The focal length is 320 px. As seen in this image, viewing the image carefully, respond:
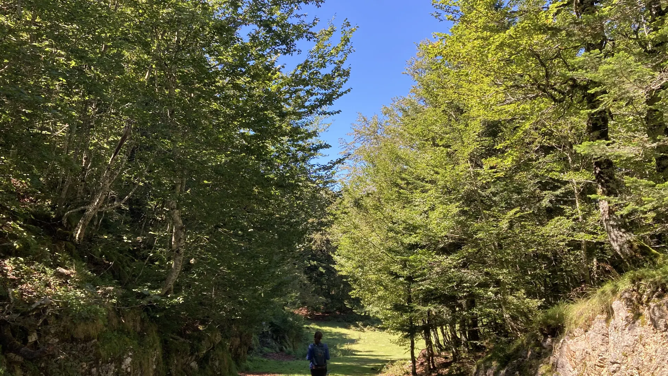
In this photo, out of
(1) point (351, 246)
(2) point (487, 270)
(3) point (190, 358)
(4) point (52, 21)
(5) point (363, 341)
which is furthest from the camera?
(5) point (363, 341)

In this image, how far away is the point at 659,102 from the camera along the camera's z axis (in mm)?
4367

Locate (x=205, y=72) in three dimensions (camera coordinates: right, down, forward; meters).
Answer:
(-2.49, -2.23, 6.29)

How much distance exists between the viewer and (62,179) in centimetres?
751

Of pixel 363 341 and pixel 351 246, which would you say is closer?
pixel 351 246

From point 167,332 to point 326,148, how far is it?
6958 mm

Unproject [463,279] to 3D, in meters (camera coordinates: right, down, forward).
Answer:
(3.68, 2.60, 9.20)

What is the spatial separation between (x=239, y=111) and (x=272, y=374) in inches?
476

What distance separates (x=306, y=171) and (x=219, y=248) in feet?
12.6

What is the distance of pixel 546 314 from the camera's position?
7.17m

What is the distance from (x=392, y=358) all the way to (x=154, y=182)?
1806 cm

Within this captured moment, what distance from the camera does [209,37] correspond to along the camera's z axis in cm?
655

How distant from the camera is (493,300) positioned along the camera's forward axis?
870cm

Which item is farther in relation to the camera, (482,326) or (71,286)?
(482,326)

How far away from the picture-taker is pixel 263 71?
7.08 m

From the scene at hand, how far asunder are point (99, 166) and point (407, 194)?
9144 millimetres

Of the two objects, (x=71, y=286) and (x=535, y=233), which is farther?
(x=535, y=233)

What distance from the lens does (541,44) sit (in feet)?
18.8

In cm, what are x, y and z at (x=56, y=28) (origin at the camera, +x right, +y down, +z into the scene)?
(-400, -229, 468)

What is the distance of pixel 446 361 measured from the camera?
1334 centimetres

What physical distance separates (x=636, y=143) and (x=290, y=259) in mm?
11635

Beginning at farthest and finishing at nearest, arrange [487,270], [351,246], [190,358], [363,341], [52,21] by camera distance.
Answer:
[363,341]
[351,246]
[190,358]
[487,270]
[52,21]

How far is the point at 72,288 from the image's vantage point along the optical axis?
16.5 feet
